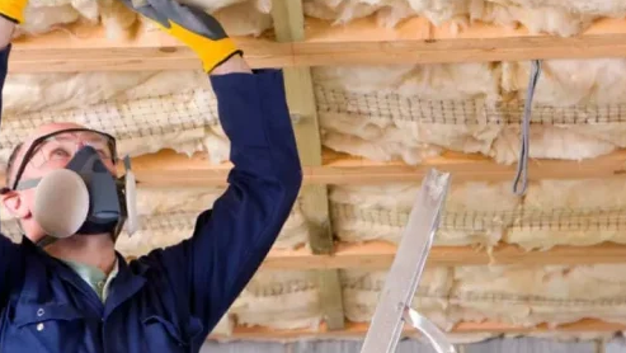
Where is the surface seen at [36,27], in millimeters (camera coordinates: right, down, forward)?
(-620, -334, 2683)

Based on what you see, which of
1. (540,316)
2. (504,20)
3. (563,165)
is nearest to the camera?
(504,20)

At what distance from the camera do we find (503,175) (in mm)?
3327

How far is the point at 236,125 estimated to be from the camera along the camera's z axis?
2382 millimetres

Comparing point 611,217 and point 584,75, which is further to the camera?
point 611,217

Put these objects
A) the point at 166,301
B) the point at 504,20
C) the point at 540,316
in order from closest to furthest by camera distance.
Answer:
1. the point at 166,301
2. the point at 504,20
3. the point at 540,316

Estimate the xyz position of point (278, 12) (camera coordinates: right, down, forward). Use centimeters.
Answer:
(-8, -36, 263)

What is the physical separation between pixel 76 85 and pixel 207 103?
0.33 m

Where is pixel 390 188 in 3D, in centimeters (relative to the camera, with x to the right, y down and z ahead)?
(23, 4, 355)

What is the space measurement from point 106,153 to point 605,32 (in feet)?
3.82

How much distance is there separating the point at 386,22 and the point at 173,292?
2.89 feet

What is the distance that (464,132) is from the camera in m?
3.17

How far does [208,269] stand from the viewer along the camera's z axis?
7.50 feet

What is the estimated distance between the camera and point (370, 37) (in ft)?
8.96

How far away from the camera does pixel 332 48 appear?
275cm

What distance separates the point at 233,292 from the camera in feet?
7.58

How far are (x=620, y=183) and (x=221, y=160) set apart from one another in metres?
1.20

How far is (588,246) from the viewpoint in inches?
151

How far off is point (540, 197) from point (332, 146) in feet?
2.30

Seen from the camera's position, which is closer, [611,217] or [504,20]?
[504,20]

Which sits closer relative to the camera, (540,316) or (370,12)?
(370,12)

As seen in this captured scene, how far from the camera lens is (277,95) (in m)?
2.40

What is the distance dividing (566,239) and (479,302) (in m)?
0.60
